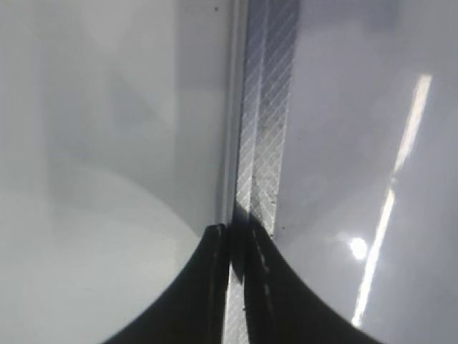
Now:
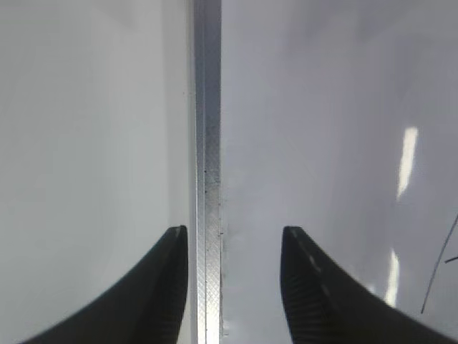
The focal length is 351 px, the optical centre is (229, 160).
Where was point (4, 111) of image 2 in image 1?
out of view
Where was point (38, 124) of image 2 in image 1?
out of view
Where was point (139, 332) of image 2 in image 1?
on the gripper
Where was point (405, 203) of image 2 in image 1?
out of view
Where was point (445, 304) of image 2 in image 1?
out of view
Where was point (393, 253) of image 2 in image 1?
out of view
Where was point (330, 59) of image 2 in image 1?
out of view
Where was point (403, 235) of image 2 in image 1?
out of view
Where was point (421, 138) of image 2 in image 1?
out of view
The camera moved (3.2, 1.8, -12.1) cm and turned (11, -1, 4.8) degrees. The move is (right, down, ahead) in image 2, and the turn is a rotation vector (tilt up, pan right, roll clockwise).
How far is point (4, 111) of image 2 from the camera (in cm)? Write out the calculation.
Match in image 1: out of view, so can't triangulate
Estimated depth ≈ 20.7 cm
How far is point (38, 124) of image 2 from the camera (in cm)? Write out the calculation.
Match in image 1: out of view, so can't triangulate
Estimated depth ≈ 21.3 cm
